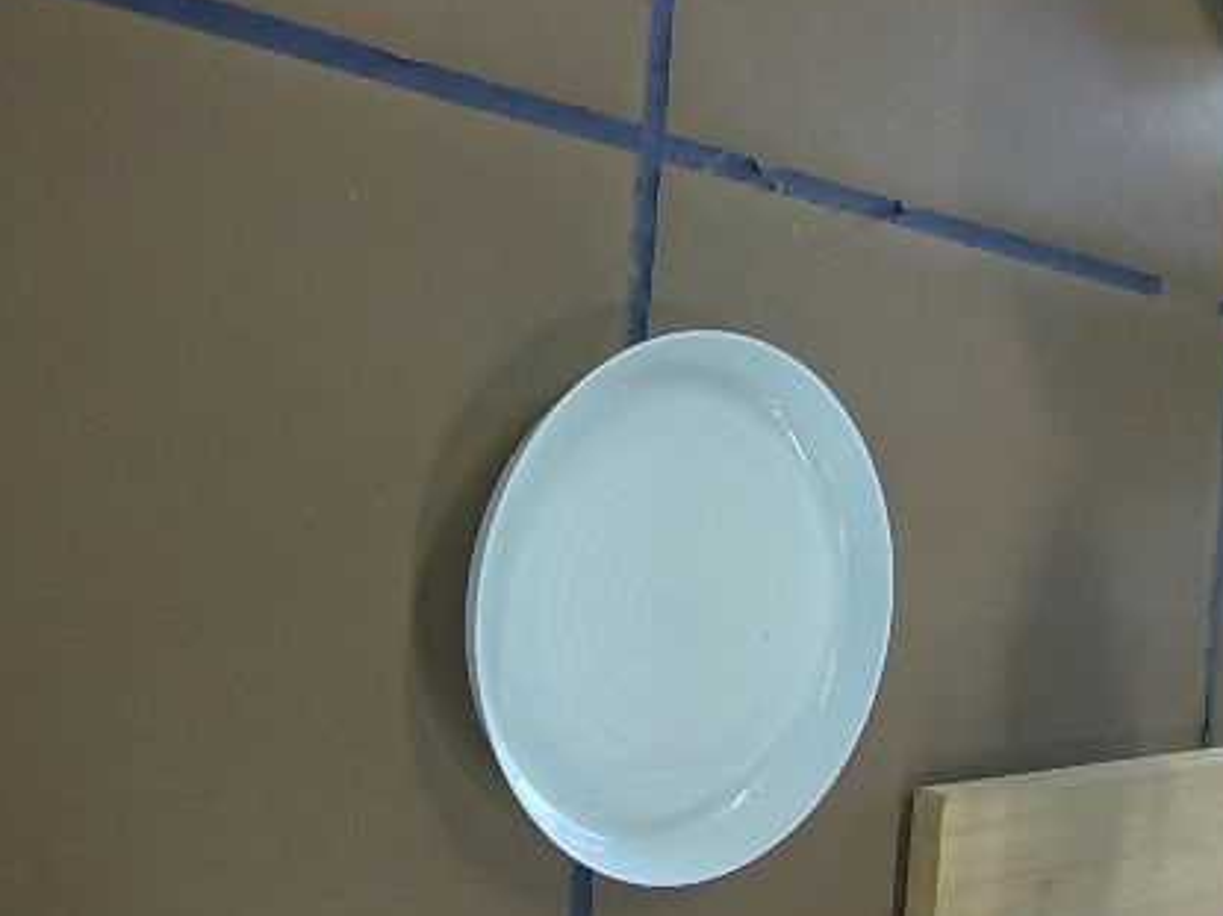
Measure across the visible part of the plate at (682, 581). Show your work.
Physical size ≈ 18.5 cm
Edges: (680, 334), (680, 882)
Apparent size = 882 - 334 = 548 px
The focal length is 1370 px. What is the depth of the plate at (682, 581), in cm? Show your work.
Distance = focal length × physical size / apparent size = 1370 × 18.5 / 548 = 46.2 cm
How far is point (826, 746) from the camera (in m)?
0.507
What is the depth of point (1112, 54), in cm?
64.4
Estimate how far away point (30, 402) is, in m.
0.346
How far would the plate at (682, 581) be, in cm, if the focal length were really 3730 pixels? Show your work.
Distance = focal length × physical size / apparent size = 3730 × 18.5 / 548 = 125.9 cm
